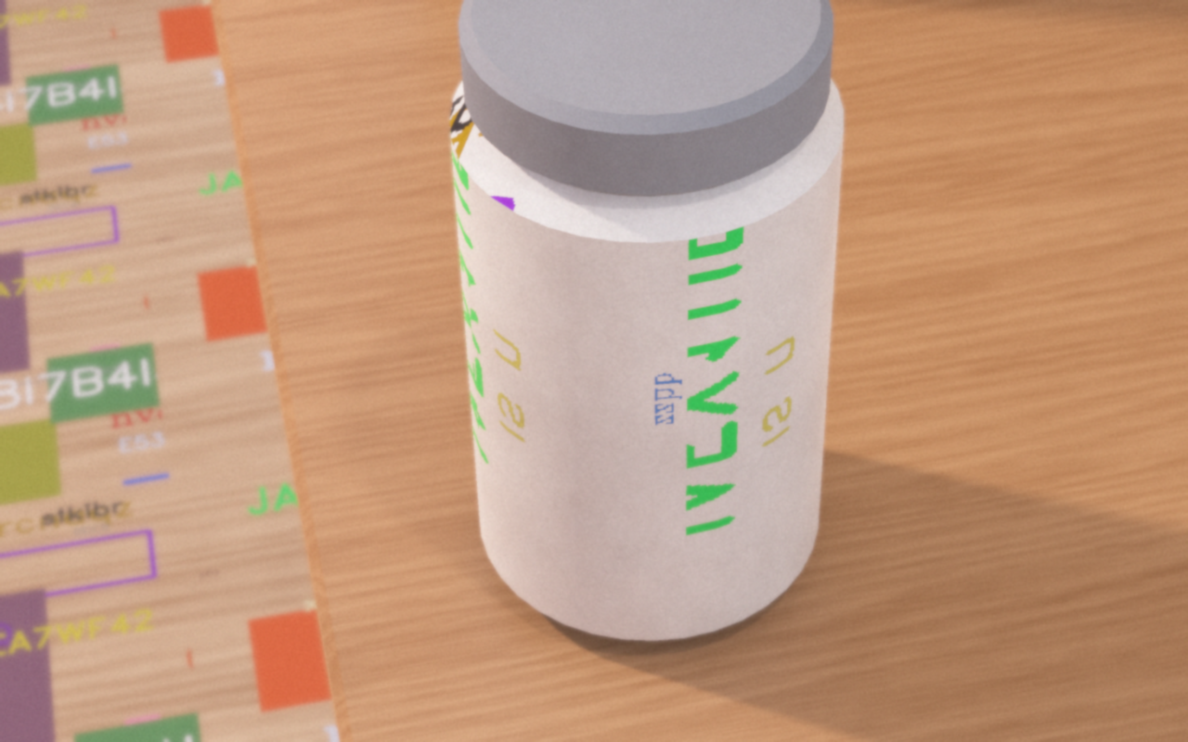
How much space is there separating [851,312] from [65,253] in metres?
1.37

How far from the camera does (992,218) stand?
505mm

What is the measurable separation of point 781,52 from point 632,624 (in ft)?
0.36

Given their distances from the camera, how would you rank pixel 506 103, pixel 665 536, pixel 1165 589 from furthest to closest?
1. pixel 1165 589
2. pixel 665 536
3. pixel 506 103

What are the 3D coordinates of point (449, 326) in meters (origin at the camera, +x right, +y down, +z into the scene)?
(-0.029, -0.009, 0.484)

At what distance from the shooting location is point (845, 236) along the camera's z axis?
0.50m

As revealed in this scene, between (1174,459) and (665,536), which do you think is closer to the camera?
(665,536)

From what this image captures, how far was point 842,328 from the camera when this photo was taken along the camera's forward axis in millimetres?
481

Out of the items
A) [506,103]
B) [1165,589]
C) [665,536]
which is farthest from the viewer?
[1165,589]

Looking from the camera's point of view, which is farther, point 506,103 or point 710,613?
point 710,613

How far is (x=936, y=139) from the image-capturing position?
20.65 inches

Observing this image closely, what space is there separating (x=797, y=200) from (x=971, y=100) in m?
0.18

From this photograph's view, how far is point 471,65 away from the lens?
0.36 meters

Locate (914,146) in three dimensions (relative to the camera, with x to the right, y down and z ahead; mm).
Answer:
(69, -49, 523)

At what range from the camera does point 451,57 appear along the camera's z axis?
1.804 feet

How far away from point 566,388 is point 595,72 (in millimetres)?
54

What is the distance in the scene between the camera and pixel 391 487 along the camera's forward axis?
0.45m

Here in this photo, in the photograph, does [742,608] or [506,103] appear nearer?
[506,103]

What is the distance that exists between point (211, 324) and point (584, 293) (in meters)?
1.38

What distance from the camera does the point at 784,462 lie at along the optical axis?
0.40m

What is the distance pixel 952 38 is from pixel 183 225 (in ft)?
4.28

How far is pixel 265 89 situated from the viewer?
542 millimetres

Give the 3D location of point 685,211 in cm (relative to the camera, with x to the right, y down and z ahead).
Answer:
(1.3, -2.3, 35.4)
